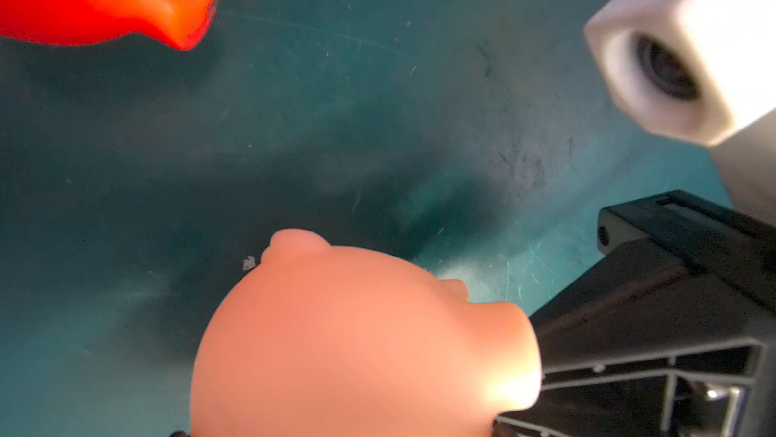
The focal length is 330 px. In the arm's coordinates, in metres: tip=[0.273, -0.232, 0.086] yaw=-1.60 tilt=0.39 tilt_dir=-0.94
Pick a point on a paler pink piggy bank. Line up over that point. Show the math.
Paler pink piggy bank: at (358, 376)
Spot straight below the gripper: (339, 418)
Offset right in the picture: about 0.001 m
Offset up in the picture: about 0.021 m
Picture right, in the arm's axes = (cos(yaw), sin(yaw)) = (cos(-1.60), sin(-1.60)) = (-0.029, -1.000)
Picture up, in the arm's axes = (-sin(yaw), cos(yaw)) = (1.000, -0.029)
Move = offset right * picture right + offset up * picture up = 0.001 * (-0.029, -1.000) + 0.021 * (1.000, -0.029) = (0.021, -0.002) m
Target = tip + move = (0.273, -0.232) + (0.021, -0.002) = (0.294, -0.234) m
Distance to move = sqrt(0.021^2 + (-0.002)^2) = 0.021 m
Lined up to begin with (within 0.02 m)? 0.021 >= 0.02, so no
